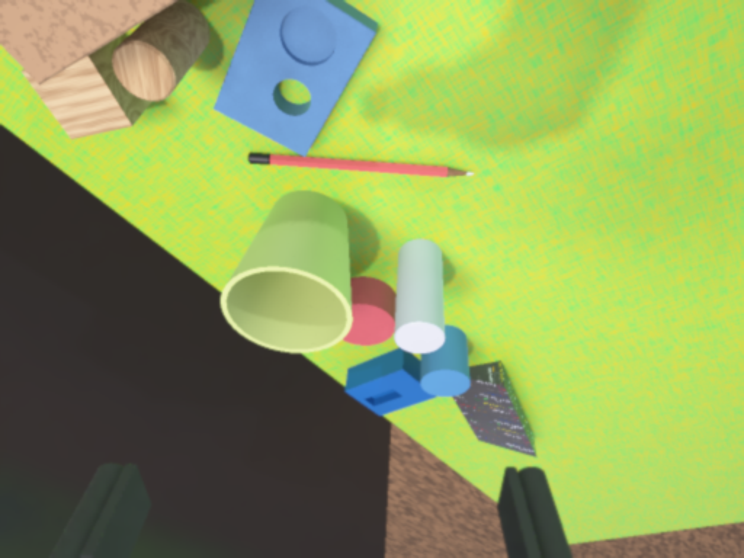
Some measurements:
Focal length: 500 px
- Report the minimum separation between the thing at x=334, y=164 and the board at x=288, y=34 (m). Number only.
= 0.006
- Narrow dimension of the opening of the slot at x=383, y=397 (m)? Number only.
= 0.015
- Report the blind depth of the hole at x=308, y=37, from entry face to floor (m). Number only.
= 0.005
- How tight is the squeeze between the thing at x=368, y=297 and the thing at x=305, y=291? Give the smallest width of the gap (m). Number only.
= 0.030
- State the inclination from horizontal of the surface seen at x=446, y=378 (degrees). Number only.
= 0
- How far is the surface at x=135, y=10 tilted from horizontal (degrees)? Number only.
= 0
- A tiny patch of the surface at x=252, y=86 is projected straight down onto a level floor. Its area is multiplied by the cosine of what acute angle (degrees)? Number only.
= 0
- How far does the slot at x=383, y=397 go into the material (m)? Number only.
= 0.008
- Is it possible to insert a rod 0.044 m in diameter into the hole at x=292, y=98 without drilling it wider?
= no
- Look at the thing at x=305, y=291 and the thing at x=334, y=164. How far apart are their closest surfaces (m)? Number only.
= 0.020
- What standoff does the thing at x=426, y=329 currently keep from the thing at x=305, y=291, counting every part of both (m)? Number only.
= 0.030
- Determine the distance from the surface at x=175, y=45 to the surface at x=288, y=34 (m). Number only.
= 0.056
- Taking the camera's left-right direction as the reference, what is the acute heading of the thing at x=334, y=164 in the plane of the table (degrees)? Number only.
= 2
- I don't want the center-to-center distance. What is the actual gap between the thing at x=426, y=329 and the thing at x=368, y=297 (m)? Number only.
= 0.024
